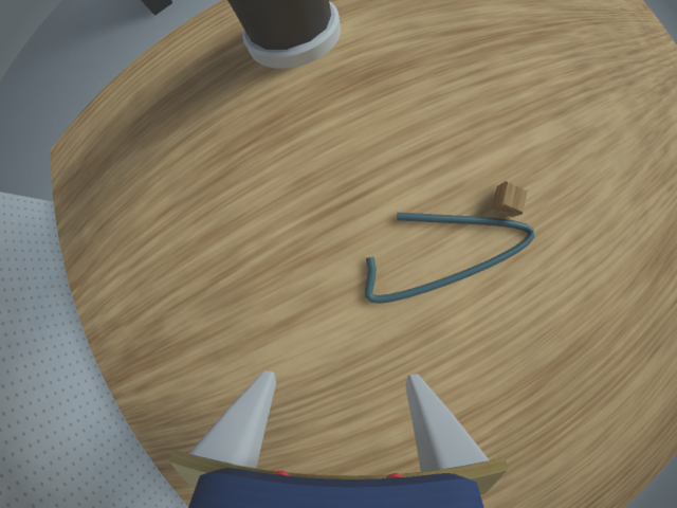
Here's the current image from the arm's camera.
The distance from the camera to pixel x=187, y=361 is 219mm.
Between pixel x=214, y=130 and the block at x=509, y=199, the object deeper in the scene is pixel x=214, y=130.
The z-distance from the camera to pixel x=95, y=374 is 316mm.
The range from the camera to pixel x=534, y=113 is 195mm.
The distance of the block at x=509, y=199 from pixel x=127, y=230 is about 331mm.
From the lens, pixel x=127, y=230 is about 228mm away.
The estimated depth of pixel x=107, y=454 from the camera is 251mm.
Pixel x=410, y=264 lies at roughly 204mm from the camera.
